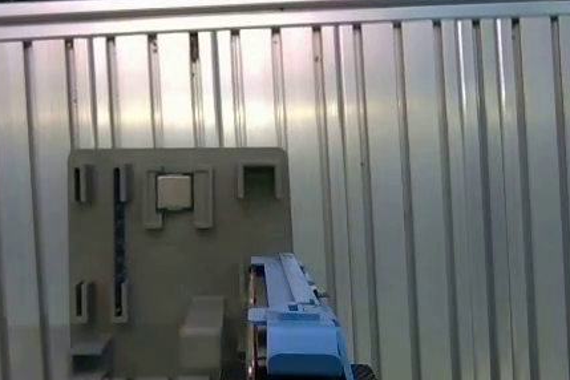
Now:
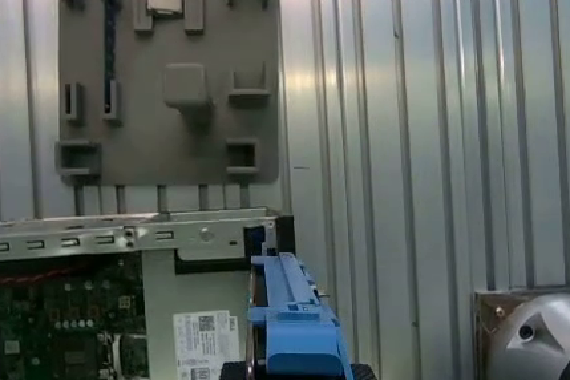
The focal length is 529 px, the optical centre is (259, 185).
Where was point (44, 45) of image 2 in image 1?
[53, 237]
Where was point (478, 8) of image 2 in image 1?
[490, 193]
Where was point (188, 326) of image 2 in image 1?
out of view
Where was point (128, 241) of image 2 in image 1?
out of view
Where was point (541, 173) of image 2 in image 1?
[550, 357]
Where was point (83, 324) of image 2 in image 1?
out of view
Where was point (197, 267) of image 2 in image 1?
out of view
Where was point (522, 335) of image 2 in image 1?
out of view
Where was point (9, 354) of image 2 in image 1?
out of view
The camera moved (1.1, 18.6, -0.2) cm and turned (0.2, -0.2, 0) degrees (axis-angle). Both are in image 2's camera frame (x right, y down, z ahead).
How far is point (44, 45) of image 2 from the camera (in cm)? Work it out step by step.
Match in image 1: (53, 237)
Lens distortion: small
Corrected for the turn = (53, 237) rotated by (-0.2, 0.2, 0) degrees = (55, 239)
Parallax in y = 239 - 45 = 194 px
Pixels from centre = 239 - 185 = 54 px
Depth = (focal length * move down - pixels from centre * move ahead) / parallax = (529 * 18.6 - 54 * (-0.2)) / 194 = (9839.4 - (-10.8)) / 194 = 9850.2 / 194 = 50.8 cm
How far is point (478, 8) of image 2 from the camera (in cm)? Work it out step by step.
Match in image 1: (490, 193)
Lens distortion: small
Corrected for the turn = (490, 193) rotated by (-0.2, 0.2, 0) degrees = (492, 195)
Parallax in y = 195 - 8 = 187 px
Pixels from centre = 195 - 185 = 10 px
Depth = (focal length * move down - pixels from centre * move ahead) / parallax = (529 * 18.6 - 10 * (-0.2)) / 187 = (9839.4 - (-2)) / 187 = 9841.4 / 187 = 52.6 cm
